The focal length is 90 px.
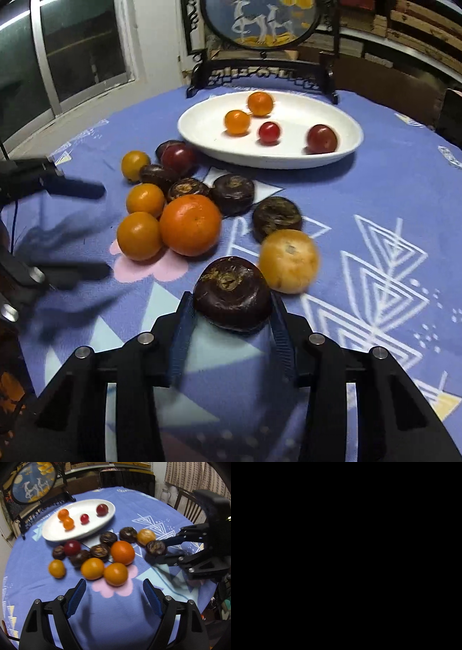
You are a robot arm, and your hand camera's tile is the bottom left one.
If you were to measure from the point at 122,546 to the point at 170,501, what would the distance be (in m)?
1.527

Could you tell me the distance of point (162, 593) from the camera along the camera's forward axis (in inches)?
3.05

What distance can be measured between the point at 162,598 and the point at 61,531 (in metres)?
0.294

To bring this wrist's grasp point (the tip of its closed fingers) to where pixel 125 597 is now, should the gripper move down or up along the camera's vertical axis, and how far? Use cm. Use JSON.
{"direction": "down", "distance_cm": 2.9}

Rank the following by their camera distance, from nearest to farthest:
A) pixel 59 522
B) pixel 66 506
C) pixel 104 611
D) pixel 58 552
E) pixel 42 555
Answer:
pixel 104 611, pixel 58 552, pixel 42 555, pixel 59 522, pixel 66 506

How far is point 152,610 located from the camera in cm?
11.2

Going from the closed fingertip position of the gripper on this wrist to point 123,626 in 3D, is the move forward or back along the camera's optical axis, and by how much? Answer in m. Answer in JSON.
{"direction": "back", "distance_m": 0.030}

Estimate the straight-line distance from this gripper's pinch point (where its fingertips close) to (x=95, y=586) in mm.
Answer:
39

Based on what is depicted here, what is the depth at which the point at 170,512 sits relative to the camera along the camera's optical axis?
0.997ft

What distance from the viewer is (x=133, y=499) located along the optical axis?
14.86 inches

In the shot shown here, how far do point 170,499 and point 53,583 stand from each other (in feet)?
5.370

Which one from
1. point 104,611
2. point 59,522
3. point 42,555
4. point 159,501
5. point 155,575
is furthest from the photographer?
point 159,501

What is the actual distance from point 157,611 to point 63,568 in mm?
164

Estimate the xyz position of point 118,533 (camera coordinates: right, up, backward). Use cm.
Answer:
(1.0, 6.0, -22.2)

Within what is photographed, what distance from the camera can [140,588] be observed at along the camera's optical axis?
13.8 centimetres

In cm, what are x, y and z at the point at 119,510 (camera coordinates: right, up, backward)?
(2.1, 17.9, -30.6)

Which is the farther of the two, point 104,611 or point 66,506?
point 66,506

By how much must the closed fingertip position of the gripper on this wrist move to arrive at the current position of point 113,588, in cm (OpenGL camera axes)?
(-0.1, -1.7, -1.0)

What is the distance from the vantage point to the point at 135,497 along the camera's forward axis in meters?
0.391

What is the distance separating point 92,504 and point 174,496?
4.575ft

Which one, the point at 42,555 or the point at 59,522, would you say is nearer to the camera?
the point at 42,555

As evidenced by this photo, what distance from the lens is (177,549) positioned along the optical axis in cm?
18.1

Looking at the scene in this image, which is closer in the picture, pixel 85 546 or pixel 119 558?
pixel 119 558

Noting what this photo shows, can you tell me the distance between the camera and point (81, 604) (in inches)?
4.87

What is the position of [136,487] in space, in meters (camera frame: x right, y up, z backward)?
(0.406, 1.277, -1.239)

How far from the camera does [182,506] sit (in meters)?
0.891

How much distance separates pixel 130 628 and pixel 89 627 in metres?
0.061
